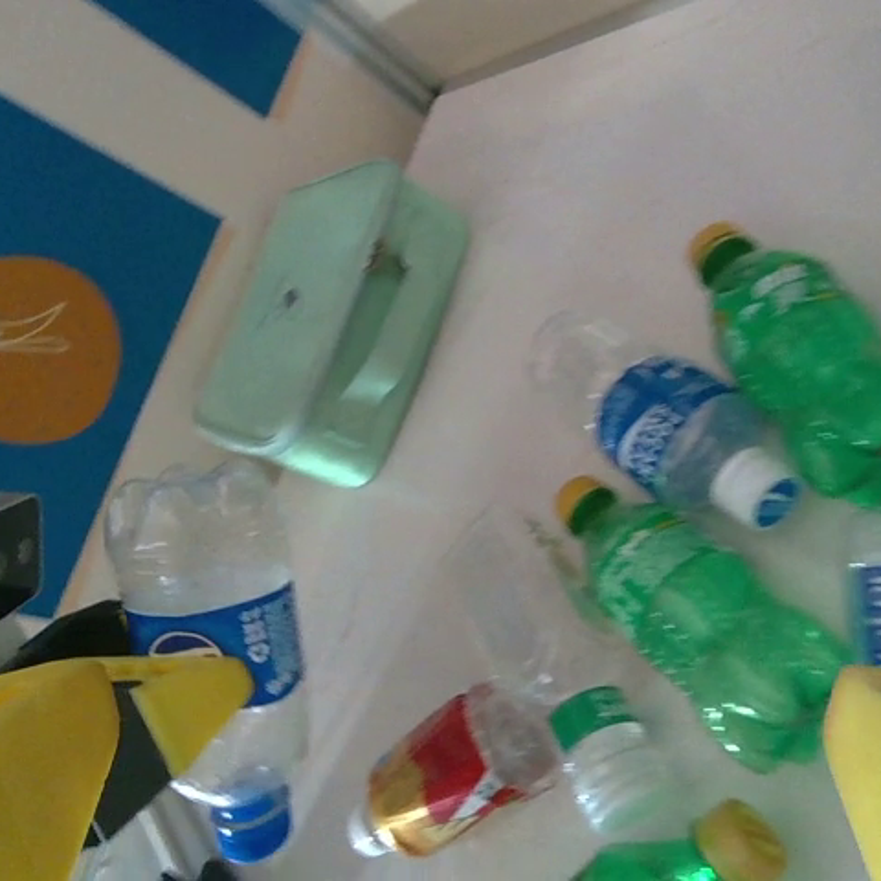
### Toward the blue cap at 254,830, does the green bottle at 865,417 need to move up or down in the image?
down

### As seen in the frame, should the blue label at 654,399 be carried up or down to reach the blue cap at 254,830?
down

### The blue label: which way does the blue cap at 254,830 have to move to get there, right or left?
right

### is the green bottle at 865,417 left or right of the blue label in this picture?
right

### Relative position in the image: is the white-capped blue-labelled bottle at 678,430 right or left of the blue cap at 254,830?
right

